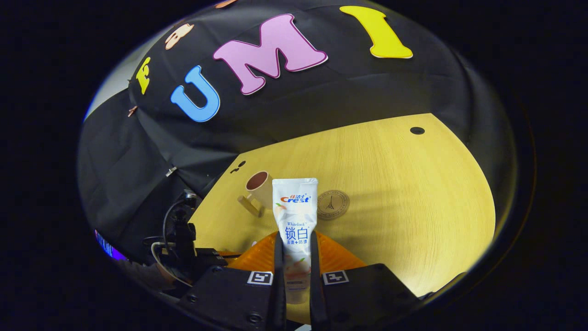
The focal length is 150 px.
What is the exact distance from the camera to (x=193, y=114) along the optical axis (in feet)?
1.955

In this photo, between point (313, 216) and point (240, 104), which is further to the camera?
point (240, 104)

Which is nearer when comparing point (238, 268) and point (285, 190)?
point (238, 268)

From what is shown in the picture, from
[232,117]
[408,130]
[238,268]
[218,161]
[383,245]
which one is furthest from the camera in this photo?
[218,161]

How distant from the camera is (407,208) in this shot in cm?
22.9

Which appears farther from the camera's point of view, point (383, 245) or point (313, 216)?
point (383, 245)

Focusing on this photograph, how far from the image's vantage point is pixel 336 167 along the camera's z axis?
1.425ft

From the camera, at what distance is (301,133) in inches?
26.52

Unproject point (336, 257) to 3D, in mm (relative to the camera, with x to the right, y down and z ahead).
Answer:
(31, 74, 88)

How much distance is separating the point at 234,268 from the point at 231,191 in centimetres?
62.9

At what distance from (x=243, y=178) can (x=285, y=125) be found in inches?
13.56

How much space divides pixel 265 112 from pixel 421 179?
2.065 ft

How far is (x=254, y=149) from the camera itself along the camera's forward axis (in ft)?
2.740

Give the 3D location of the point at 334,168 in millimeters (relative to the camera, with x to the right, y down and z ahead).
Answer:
(120, -4, 437)

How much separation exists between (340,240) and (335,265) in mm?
211

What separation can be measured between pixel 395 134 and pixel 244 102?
0.616 metres

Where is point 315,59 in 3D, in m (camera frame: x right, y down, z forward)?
(0.069, -0.420, 0.358)

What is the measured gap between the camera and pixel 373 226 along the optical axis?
0.243m

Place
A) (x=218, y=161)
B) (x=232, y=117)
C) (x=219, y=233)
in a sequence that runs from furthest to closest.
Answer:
(x=218, y=161) → (x=232, y=117) → (x=219, y=233)

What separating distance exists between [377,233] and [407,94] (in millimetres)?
555

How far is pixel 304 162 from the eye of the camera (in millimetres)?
538

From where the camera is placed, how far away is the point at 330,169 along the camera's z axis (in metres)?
0.443

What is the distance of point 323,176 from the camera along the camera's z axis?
1.423ft
